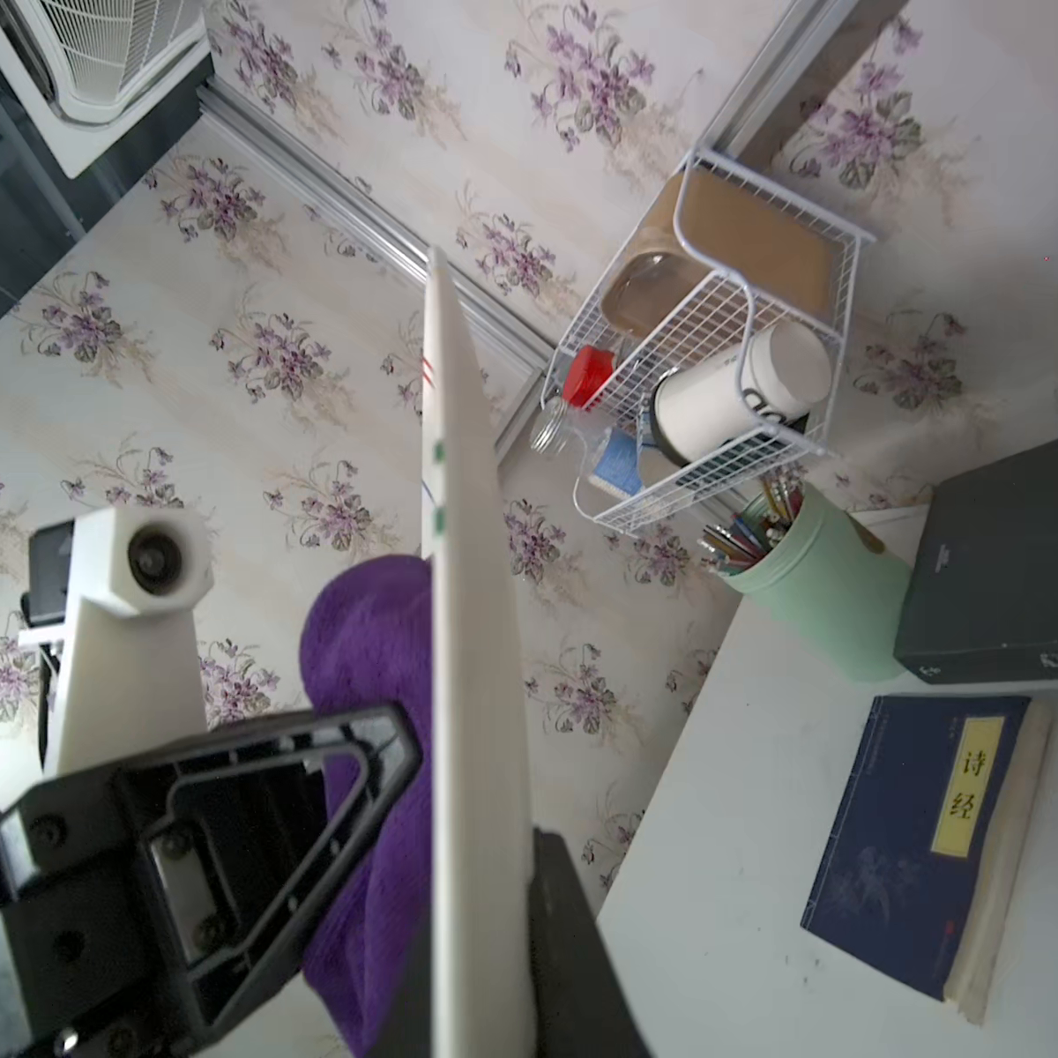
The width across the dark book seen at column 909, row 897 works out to 124 mm.
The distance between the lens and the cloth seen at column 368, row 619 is 154 mm.
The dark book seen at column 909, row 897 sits 393 mm from the camera.
